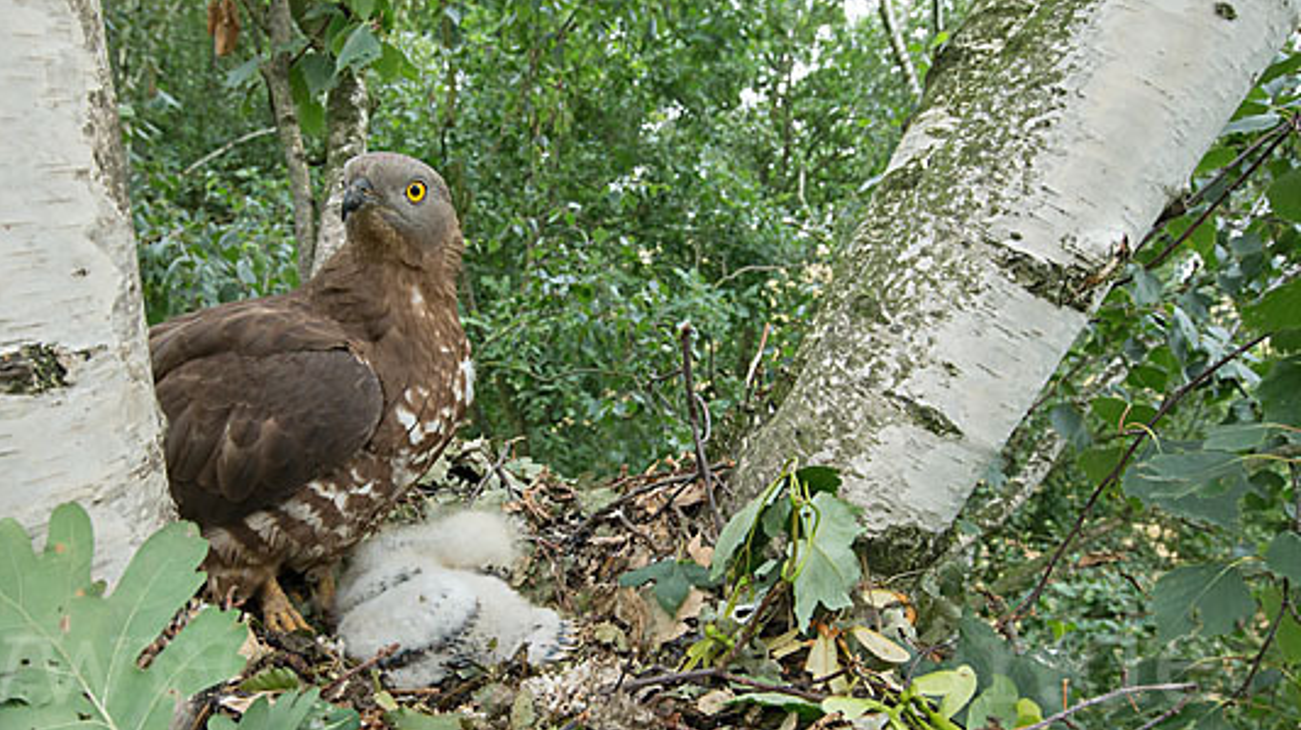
<question>From where this photo was taken, how far away is the green leaf at (72, 670) in centimetres? No need to be exact. Write numbers in words.</question>
<answer>forty-two centimetres</answer>
<question>Need depth of the adult brown hawk from the camera. (in centimetres) No need to be exact. Write numbers in words.</question>
<answer>eighty-three centimetres</answer>
<question>Is the white downy chick nearer to the camera than the spot at (8, 269), or the other way round?</question>
<answer>the spot at (8, 269)</answer>
<question>Estimate depth: the spot at (6, 174). (in centimetres) No need to be exact. Write numbers in words.</question>
<answer>forty centimetres</answer>
